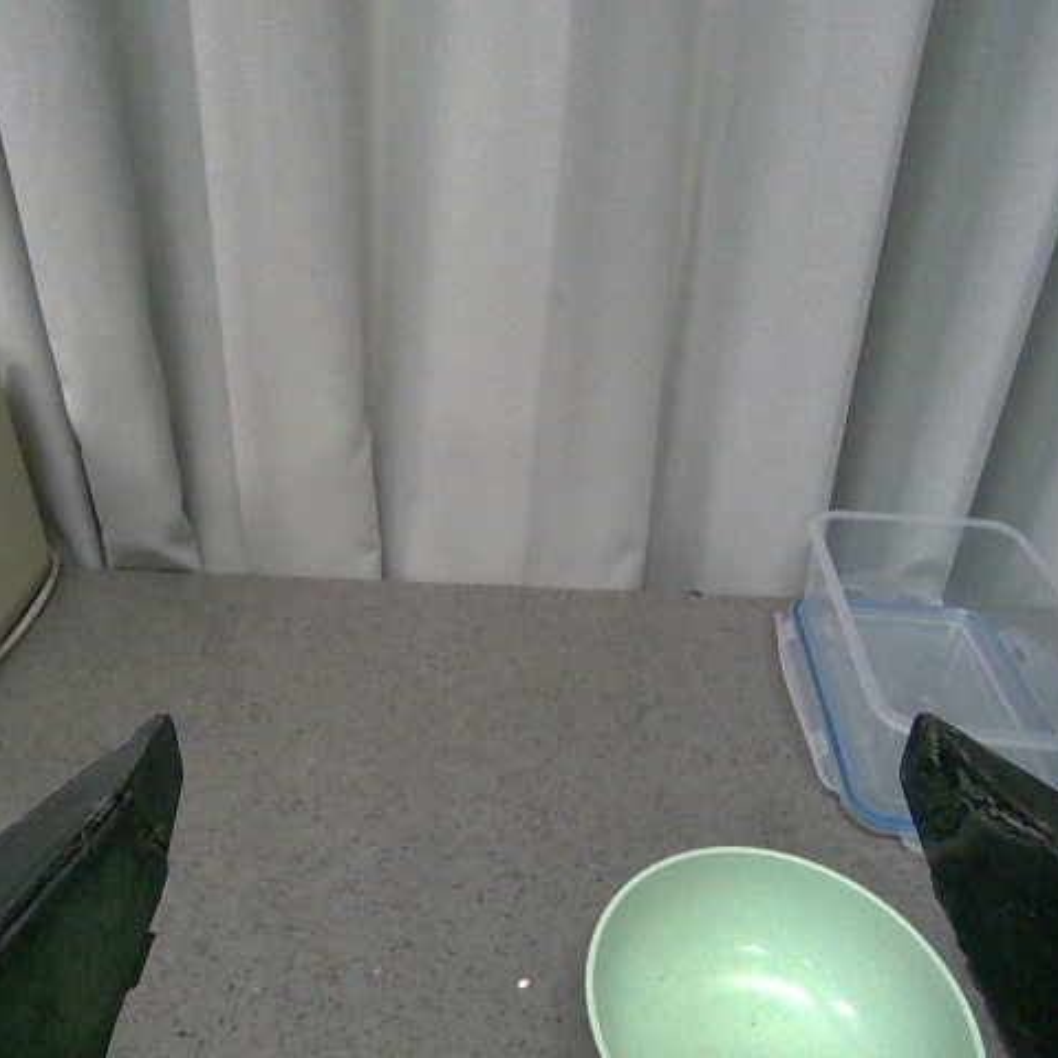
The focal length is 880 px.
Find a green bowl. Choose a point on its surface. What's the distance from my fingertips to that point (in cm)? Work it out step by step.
Where the fingertips would meet: pixel (521, 738), depth ≈ 10.0 cm
Green bowl: pixel (728, 953), depth ≈ 36.9 cm
Forward = object depth - fingertip depth = 36.9 - 10.0 = 26.9 cm
Right of the fingertips ≈ 10.9 cm
Down from the fingertips ≈ 15.2 cm
Straight-line distance = sqrt(forward^2 + right^2 + down^2) = sqrt(26.9^2 + 10.9^2 + 15.2^2) = 32.8 cm
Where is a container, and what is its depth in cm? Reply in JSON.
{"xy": [924, 616], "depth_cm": 59.8}
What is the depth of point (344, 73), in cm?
48.2
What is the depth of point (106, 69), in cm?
48.8
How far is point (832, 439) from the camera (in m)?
0.573
